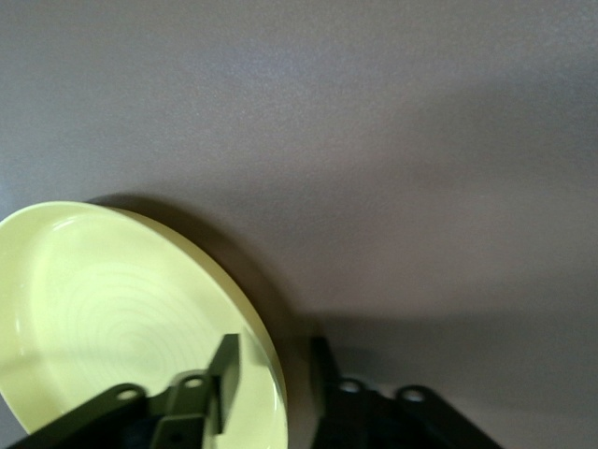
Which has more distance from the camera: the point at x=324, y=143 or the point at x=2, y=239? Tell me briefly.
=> The point at x=2, y=239, by depth.
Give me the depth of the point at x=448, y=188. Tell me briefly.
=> Depth: 12.0 centimeters.
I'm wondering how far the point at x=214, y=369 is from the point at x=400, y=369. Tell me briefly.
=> Around 7.3 centimeters, point to point.
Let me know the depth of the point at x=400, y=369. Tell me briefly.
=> About 14.5 centimeters from the camera.
